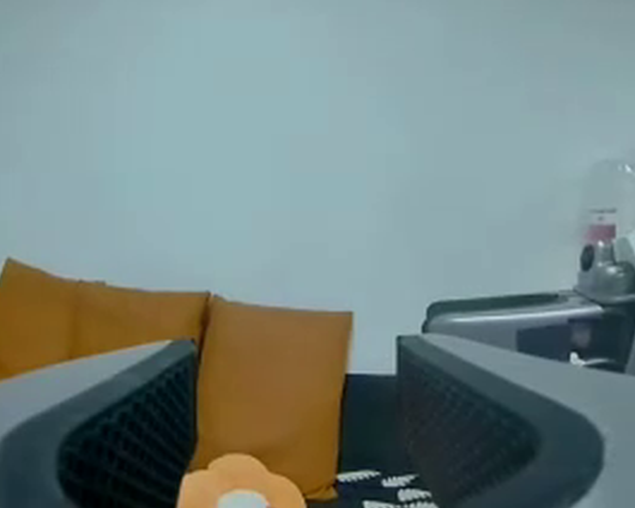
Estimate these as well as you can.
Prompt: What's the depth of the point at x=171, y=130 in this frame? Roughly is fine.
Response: The depth is 103 centimeters.

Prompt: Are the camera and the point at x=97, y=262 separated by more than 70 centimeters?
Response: yes

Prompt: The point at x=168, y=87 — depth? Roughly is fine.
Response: Roughly 102 centimeters from the viewpoint.

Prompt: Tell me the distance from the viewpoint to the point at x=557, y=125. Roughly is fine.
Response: Somewhere near 104 centimeters.

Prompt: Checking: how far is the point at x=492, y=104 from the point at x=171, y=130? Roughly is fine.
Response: Looks like 103 centimeters.

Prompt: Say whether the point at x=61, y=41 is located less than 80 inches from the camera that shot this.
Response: yes

